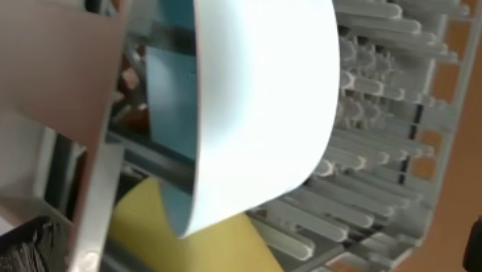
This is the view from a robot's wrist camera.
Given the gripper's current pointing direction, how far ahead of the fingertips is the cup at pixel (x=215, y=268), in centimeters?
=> about 6.6 cm
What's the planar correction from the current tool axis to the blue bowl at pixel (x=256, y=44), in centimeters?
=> left: 0.2 cm; up: 3.4 cm
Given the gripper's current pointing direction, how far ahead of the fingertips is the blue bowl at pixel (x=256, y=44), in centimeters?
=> about 3.2 cm
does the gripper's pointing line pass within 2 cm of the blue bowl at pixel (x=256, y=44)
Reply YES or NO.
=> NO
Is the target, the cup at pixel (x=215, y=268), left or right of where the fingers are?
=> left
